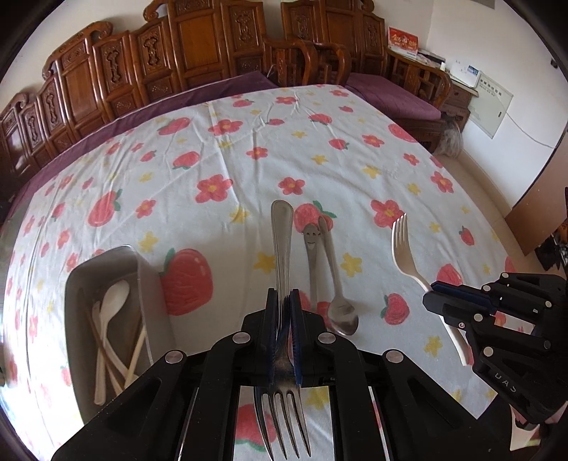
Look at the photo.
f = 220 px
The distance from the camera to the point at <241, 256> is 236 mm.
Depth comparison of the point at <222, 133> and the point at <323, 64>: the farther is the point at <323, 64>.
A string stretched from the point at <222, 133> to the point at <440, 157> would measure 1556 mm.
Straight-line distance, the point at <366, 177> to the point at <142, 399>: 346 mm.
The point at <366, 177> appears at a camera distance of 306 mm.
